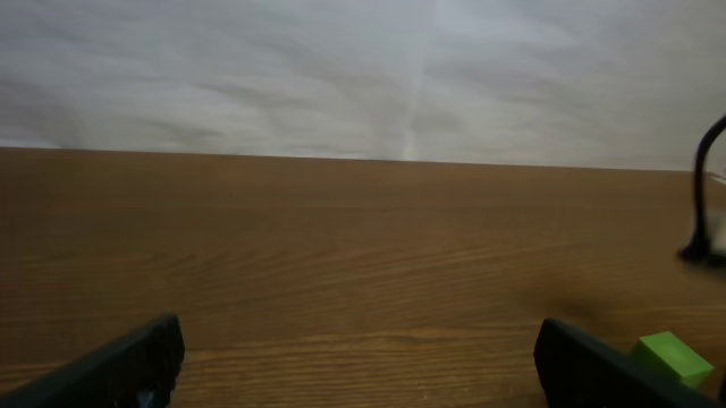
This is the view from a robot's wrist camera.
The spot at 442,160 — depth (inches)? Round it.
27 inches.
checking depth order, the spot at 179,31 or the spot at 478,68 nearer the camera?
The spot at 179,31.
I want to know how far the spot at 85,380 is from the camera. Answer in inches. Round it.
3 inches.
